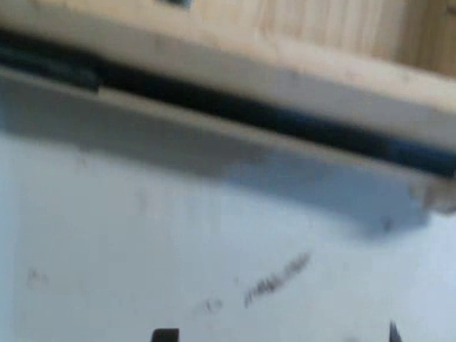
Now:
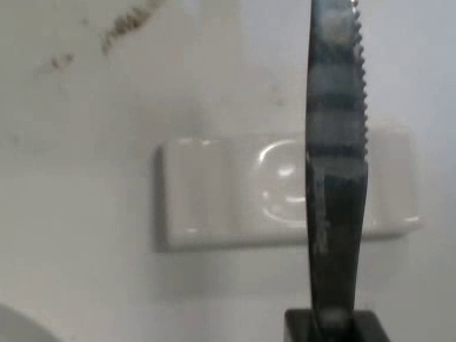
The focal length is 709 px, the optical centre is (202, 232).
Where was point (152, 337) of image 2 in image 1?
out of view
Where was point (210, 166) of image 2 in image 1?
out of view
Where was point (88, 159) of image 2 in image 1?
out of view
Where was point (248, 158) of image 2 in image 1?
out of view
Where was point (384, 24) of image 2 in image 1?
out of view
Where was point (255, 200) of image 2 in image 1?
out of view
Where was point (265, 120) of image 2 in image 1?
out of view
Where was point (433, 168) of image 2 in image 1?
out of view
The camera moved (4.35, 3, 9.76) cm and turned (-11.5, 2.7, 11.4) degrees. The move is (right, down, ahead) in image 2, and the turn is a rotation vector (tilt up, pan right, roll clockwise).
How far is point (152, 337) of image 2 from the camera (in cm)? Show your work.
Same point in image 1: out of view, so can't triangulate
Depth ≈ 27.7 cm
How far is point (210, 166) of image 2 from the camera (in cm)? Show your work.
Same point in image 1: out of view, so can't triangulate
Depth ≈ 27.1 cm
